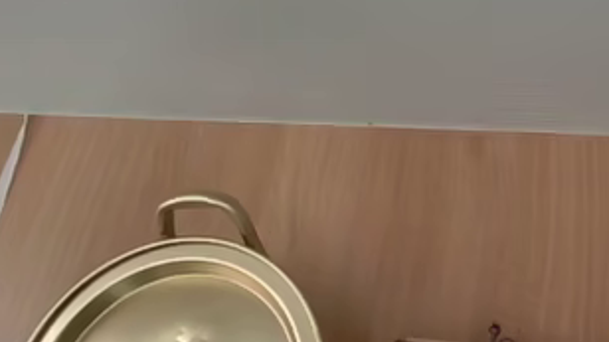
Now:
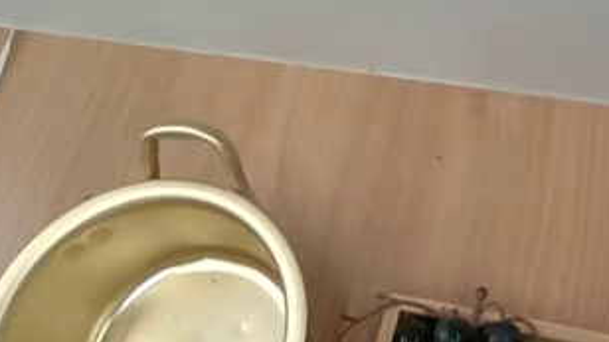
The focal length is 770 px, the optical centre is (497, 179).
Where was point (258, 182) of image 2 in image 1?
[271, 242]
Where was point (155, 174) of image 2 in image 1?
[172, 244]
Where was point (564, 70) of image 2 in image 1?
[555, 106]
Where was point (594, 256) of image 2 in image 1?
[601, 283]
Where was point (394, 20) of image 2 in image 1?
[388, 75]
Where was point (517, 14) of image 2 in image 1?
[504, 59]
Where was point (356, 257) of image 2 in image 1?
[372, 306]
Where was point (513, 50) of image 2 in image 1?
[504, 92]
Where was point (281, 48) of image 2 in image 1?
[283, 110]
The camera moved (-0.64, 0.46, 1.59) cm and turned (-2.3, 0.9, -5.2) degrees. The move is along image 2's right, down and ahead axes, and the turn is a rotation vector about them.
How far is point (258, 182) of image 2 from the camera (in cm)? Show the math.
In image 1: (271, 242)
Lens distortion: small
With the camera's turn undone = (271, 242) rotated by (2.3, -0.9, 5.2) degrees = (255, 190)
Parallax in y = 190 − 182 = 8 px, too small to triangulate
Estimated depth ≈ 48.4 cm
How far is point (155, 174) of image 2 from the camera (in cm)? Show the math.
In image 1: (172, 244)
Lens distortion: small
With the camera's turn undone = (172, 244) rotated by (2.3, -0.9, 5.2) degrees = (155, 183)
Parallax in y = 183 − 174 = 9 px, too small to triangulate
Estimated depth ≈ 41.5 cm
